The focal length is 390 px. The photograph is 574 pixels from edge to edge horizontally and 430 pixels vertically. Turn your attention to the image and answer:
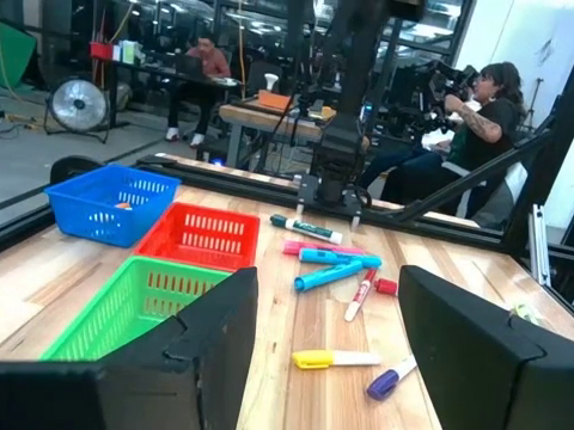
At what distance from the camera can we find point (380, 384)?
331 millimetres

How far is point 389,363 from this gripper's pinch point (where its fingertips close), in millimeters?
305

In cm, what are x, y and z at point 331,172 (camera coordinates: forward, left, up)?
(71.9, -8.3, 7.9)

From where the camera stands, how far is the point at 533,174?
26.75 inches

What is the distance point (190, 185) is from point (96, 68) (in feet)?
11.491

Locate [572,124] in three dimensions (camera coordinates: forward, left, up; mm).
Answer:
(643, -486, 154)

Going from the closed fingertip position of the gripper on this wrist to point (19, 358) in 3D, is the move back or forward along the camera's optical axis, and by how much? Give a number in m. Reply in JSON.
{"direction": "forward", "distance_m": 0.188}

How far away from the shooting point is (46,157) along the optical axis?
3.233 meters

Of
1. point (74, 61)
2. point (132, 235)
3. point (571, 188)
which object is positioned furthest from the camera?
point (74, 61)

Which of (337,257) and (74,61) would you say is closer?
(337,257)

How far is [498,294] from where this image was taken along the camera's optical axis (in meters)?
0.561

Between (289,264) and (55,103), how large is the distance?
3.839 meters

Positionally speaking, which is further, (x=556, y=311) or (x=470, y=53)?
(x=470, y=53)

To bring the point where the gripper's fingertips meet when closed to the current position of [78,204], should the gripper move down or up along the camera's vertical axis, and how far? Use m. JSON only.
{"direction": "up", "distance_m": 0.032}

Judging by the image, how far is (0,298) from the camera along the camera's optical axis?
14.02 inches

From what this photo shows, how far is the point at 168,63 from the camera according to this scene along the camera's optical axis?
3617 mm

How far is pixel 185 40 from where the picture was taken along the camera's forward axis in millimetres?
3814

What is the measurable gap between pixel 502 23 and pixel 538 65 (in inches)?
19.73

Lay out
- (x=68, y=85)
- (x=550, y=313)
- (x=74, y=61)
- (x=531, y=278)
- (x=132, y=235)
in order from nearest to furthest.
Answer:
(x=132, y=235) → (x=550, y=313) → (x=531, y=278) → (x=68, y=85) → (x=74, y=61)

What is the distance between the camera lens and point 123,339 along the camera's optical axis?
33.4 cm

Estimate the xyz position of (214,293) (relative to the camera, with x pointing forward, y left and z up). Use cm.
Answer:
(8.6, 1.6, -1.7)

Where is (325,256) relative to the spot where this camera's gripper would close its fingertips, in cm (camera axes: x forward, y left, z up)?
(43.2, -4.2, -3.8)

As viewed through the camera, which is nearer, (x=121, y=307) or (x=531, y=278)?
(x=121, y=307)

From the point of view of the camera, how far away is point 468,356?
71 millimetres

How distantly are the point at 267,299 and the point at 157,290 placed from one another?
12.9 centimetres

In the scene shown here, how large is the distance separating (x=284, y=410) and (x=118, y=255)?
27.7 centimetres

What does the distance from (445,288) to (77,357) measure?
0.263 meters
